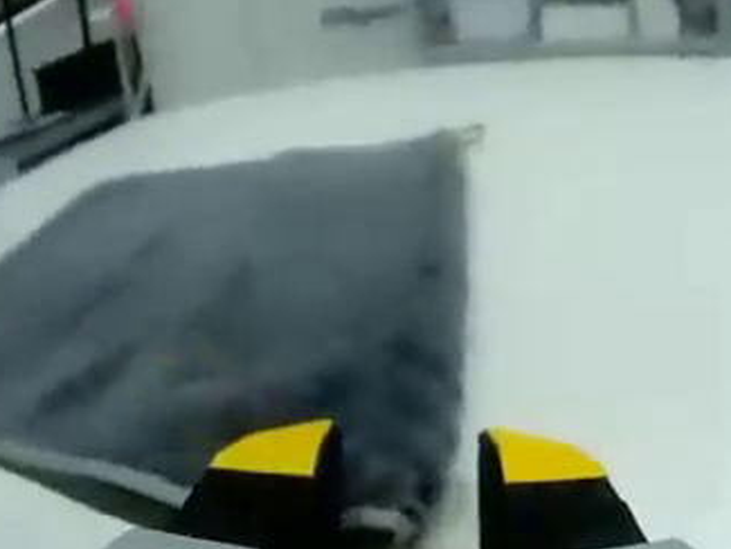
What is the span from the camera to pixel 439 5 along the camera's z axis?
2.086 meters

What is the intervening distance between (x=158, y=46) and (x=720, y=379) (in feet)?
10.071

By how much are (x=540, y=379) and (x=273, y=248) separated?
0.174 metres

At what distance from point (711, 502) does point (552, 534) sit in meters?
0.076

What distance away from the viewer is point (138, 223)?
1.130ft

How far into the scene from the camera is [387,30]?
2443 millimetres

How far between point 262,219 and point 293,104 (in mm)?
535

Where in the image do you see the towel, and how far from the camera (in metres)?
(208,307), 0.230 metres

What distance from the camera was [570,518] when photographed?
0.071m

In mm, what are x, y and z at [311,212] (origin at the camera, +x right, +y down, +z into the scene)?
(-36, -40, 311)

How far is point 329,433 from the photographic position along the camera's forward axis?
10.6 centimetres

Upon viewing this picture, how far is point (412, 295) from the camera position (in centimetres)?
20.6

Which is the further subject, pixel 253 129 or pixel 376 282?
pixel 253 129

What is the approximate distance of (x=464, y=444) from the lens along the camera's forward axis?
141mm

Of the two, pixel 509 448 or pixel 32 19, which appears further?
pixel 32 19

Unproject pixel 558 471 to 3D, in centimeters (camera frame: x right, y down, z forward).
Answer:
(3.8, 4.1, 8.6)

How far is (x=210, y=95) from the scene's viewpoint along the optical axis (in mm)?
2640

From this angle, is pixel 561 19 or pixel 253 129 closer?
pixel 253 129
